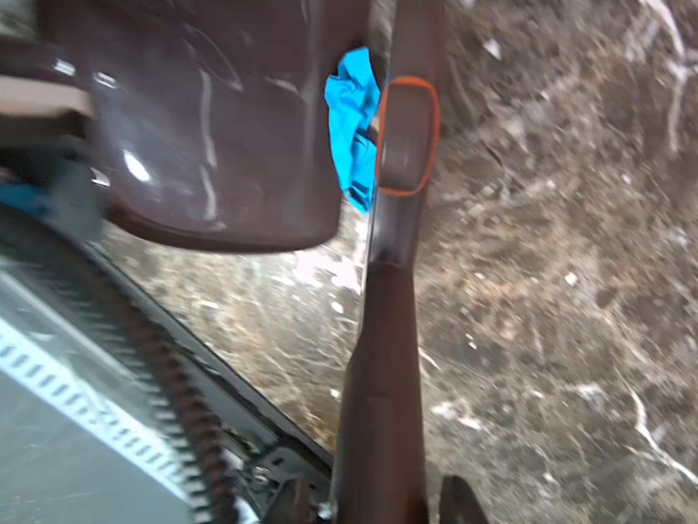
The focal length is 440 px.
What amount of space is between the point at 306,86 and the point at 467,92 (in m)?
0.09

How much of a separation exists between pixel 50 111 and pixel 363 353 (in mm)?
110

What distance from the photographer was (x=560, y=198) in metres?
0.26

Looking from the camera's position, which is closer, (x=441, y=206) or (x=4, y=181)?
(x=4, y=181)

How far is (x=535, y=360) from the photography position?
0.32 m

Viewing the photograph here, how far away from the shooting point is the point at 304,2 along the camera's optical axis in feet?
0.71

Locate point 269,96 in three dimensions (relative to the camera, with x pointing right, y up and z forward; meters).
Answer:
(-0.041, 0.081, 0.233)

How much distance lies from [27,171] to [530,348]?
0.30 meters

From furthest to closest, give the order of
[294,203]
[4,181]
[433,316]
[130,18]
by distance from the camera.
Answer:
[433,316] → [294,203] → [130,18] → [4,181]

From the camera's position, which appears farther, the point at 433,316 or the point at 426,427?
the point at 426,427

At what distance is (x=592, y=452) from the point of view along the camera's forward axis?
36.1cm

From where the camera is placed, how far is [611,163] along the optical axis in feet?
0.83

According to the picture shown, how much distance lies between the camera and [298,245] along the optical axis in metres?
0.28

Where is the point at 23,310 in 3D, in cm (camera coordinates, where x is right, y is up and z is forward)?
(-21.7, -3.0, 30.8)

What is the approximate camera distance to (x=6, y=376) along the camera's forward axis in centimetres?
33.4

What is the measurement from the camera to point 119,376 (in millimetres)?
332

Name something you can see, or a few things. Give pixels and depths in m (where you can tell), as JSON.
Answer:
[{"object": "blue scrap", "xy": [351, 126], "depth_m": 0.237}, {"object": "brush", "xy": [401, 134]}]

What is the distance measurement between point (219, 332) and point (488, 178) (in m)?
0.20
